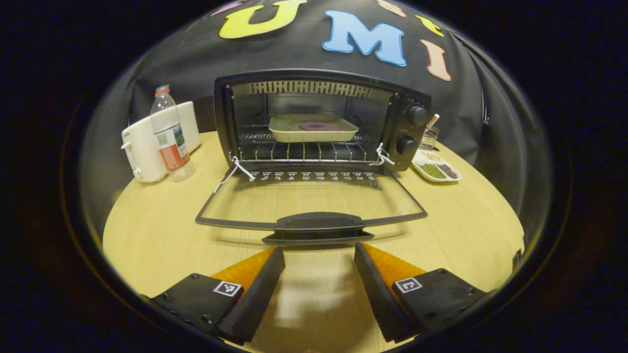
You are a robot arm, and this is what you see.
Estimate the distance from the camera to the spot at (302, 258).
16 cm or so.
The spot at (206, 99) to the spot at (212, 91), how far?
Looks like 4 cm.
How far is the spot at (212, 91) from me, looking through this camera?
Roughly 39 cm from the viewpoint.
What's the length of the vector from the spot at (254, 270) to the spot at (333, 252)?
About 10 cm apart.
